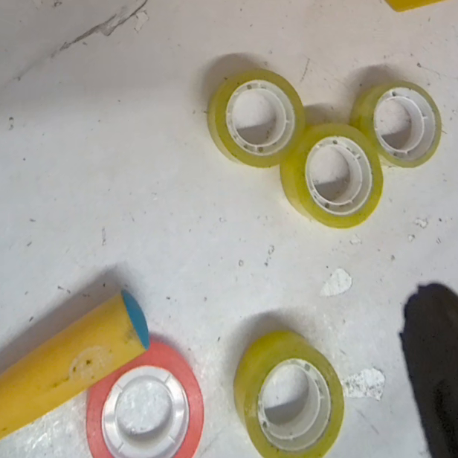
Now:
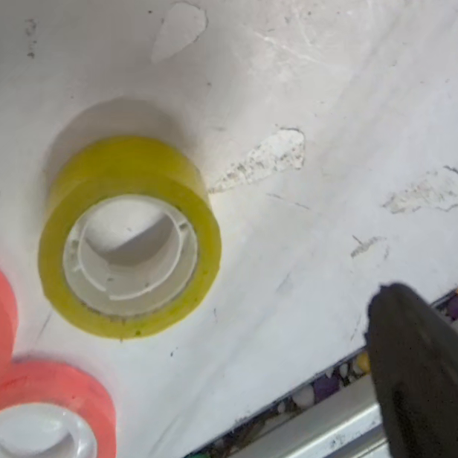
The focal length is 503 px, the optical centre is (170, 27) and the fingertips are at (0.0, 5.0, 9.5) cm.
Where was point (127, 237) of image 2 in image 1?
[275, 403]
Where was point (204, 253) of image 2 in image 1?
[332, 420]
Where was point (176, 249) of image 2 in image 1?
[312, 416]
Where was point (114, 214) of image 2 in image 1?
[278, 381]
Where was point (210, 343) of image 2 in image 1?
out of view
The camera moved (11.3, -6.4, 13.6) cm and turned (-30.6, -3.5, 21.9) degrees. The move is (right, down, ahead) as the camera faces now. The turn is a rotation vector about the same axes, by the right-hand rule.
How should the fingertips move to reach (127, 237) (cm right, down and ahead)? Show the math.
Same point in image 1: (275, 403)
Lens distortion: small
Without the rotation = (275, 403) rotated by (30.6, 3.5, -21.9) degrees = (351, 33)
Parallax in x = 351 − 127 = 224 px
Pixels from centre = 351 − 170 = 181 px
Depth = (focal length × move right − pixels from centre × move ahead) ÷ parallax = (503 × 11.3 − 181 × 13.6) ÷ 224 = (5683.9 − 2461.6) ÷ 224 = 3222.3 ÷ 224 = 14.4 cm
Right of the camera ≈ -1.2 cm
Down from the camera ≈ 5.6 cm
Offset = (right, down, depth) − fingertips = (-1.2, 5.6, 14.4) − (0.0, 5.0, 9.5) = (-1.2, 0.6, 4.9) cm
Between the fingers? no
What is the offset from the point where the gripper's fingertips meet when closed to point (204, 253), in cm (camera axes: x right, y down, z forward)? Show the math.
Same point in image 1: (332, 420)
Lens distortion: small, but non-square pixels can throw off triangulation
Depth ≈ 13.3 cm
Right of the camera ≈ 0.9 cm
Down from the camera ≈ 5.6 cm
Offset = (right, down, depth) − fingertips = (0.9, 5.6, 13.3) − (0.0, 5.0, 9.5) = (0.9, 0.6, 3.8) cm
Between the fingers? no
